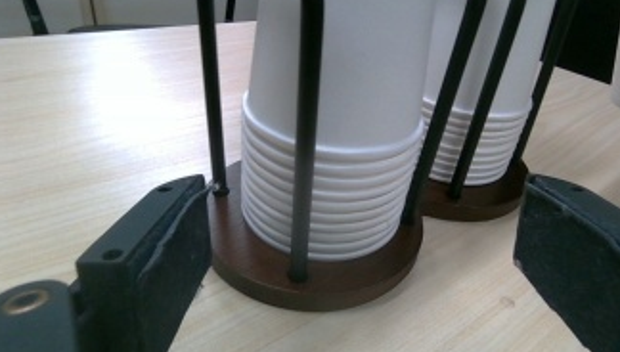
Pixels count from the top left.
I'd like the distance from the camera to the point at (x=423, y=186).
0.186 metres
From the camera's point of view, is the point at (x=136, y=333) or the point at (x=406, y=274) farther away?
the point at (x=406, y=274)
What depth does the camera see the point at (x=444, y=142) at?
0.218 metres
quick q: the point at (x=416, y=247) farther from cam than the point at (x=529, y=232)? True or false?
true
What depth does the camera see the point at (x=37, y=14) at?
0.922 metres
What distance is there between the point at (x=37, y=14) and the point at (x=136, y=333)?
1.099 metres
